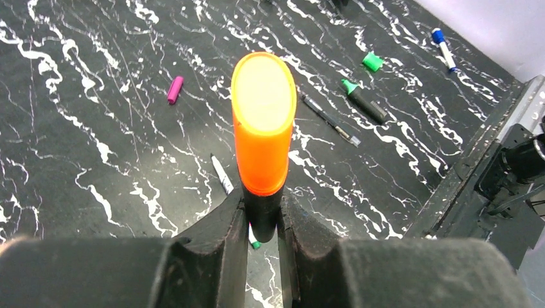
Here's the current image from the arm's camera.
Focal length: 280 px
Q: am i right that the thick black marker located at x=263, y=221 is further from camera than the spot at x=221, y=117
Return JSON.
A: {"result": false}
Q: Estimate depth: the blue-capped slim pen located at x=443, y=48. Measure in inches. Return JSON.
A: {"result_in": 22.7}
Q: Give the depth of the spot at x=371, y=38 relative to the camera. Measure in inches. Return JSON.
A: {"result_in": 21.6}
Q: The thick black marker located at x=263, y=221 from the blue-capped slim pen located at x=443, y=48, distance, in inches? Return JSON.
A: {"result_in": 25.3}
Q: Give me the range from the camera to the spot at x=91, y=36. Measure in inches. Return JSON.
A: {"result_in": 16.3}
